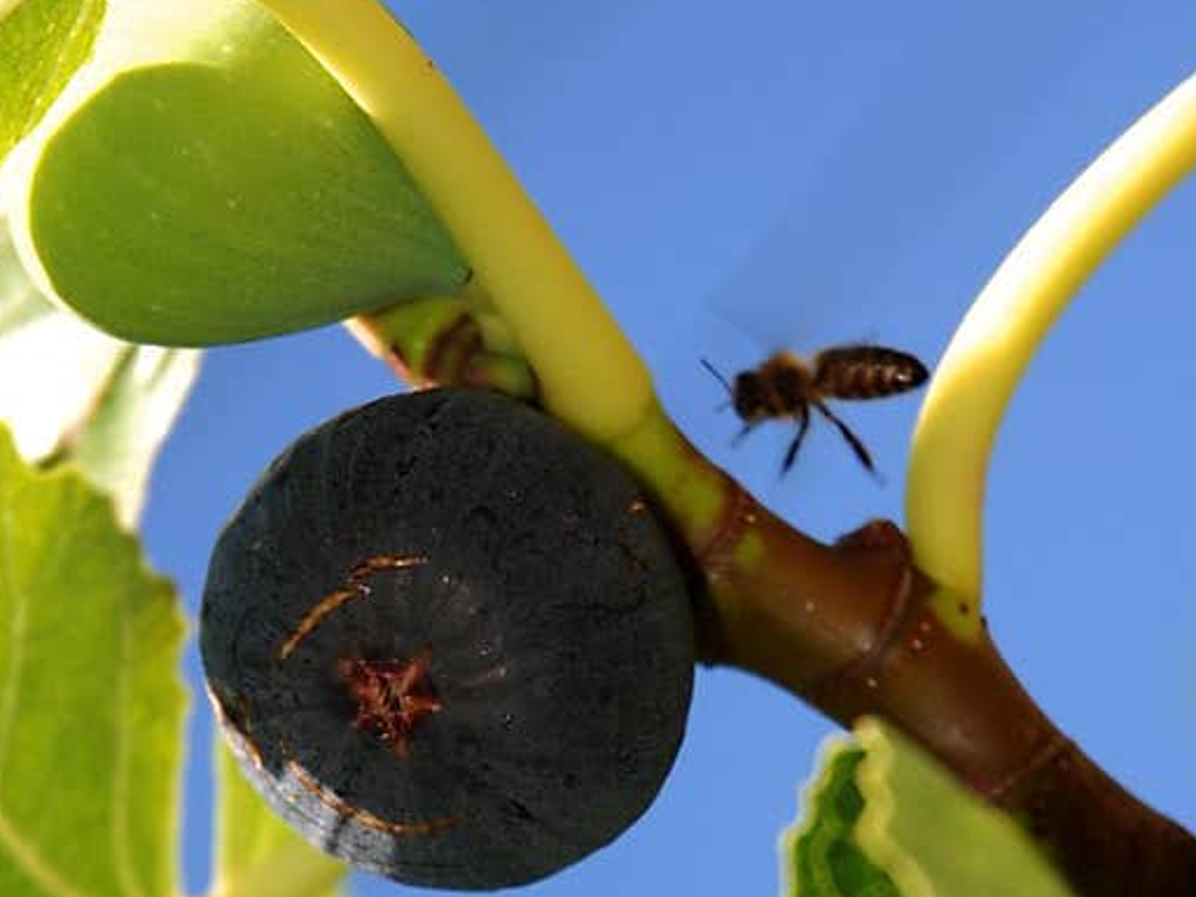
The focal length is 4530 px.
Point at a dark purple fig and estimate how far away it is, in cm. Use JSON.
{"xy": [447, 643], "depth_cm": 34.0}
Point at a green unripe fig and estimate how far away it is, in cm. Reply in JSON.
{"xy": [220, 183], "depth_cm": 34.5}
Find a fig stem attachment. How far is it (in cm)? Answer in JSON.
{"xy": [414, 131], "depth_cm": 34.2}
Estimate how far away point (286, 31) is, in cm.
34.7
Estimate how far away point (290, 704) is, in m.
0.35
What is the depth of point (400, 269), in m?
0.35
